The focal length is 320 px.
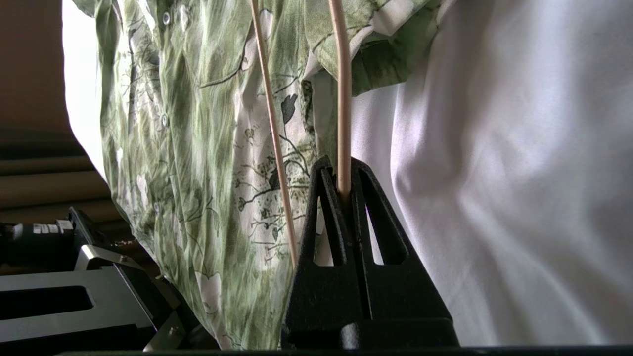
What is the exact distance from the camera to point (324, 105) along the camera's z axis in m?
0.171

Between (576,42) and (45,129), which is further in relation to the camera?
(45,129)

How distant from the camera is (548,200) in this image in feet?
0.346

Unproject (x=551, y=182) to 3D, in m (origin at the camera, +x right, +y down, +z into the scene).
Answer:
(0.077, 0.001, 0.105)

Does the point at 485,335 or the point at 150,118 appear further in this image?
the point at 150,118

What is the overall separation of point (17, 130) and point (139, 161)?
1297 mm

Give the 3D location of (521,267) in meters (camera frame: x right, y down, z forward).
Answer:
(0.073, 0.031, 0.112)

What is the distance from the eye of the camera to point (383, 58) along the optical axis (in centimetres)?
14.0

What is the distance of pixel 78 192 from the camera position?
1352 millimetres

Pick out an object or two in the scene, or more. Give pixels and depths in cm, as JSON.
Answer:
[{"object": "shirt", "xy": [198, 148], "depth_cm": 28.9}]

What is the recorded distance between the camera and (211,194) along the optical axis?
0.278m

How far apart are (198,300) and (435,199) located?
288 mm

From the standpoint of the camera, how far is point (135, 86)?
414 millimetres

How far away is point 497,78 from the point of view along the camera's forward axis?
0.113m

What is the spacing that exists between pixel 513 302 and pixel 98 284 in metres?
0.551

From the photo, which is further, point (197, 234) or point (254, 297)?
point (197, 234)

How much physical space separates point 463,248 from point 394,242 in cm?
5.1

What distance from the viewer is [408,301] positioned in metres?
0.072
